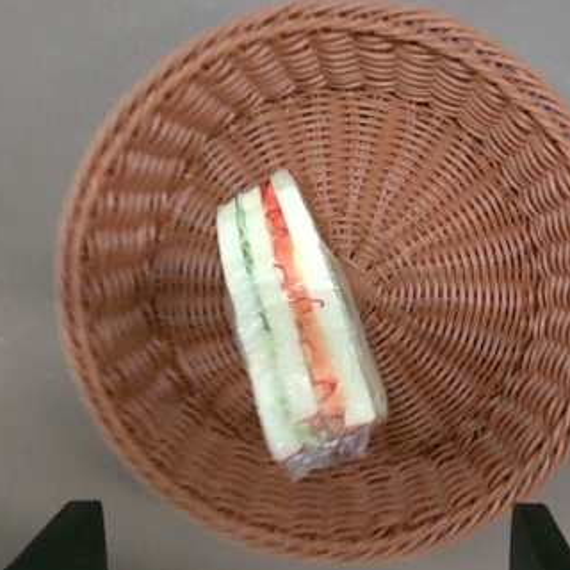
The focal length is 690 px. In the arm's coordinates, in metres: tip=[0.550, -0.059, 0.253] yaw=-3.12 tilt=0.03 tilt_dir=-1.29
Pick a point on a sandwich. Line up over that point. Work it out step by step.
Sandwich: at (300, 325)
Going straight down, the gripper lands at: (337, 371)
Offset right in the picture ~ -0.018 m
Offset up in the picture ~ 0.018 m
Picture right, in the arm's axes = (cos(yaw), sin(yaw)) = (cos(-3.12), sin(-3.12)) = (-1.000, -0.022)
Picture up, in the arm's axes = (-sin(yaw), cos(yaw)) = (0.022, -1.000)
Move = offset right * picture right + offset up * picture up = -0.018 * (-1.000, -0.022) + 0.018 * (0.022, -1.000) = (0.018, -0.018) m
New position = tip + move = (0.550, -0.059) + (0.018, -0.018) = (0.568, -0.077) m
Length of the move = sqrt(0.018**2 + (-0.018)**2) = 0.025 m
Lined up already (within 0.02 m)? 0.025 >= 0.02, so no
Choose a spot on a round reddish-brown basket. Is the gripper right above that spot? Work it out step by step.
Round reddish-brown basket: at (501, 212)
Going straight down, the gripper lands at: (337, 371)
Offset right in the picture ~ 0.088 m
Offset up in the picture ~ 0.065 m
Picture right, in the arm's axes = (cos(yaw), sin(yaw)) = (cos(-3.12), sin(-3.12)) = (-1.000, -0.022)
Picture up, in the arm's axes = (-sin(yaw), cos(yaw)) = (0.022, -1.000)
Move = offset right * picture right + offset up * picture up = 0.088 * (-1.000, -0.022) + 0.065 * (0.022, -1.000) = (-0.087, -0.067) m
New position = tip + move = (0.550, -0.059) + (-0.087, -0.067) = (0.463, -0.126) m
Length of the move = sqrt((-0.087)**2 + (-0.067)**2) = 0.110 m
Lined up (within 0.02 m)? 0.110 >= 0.02, so no
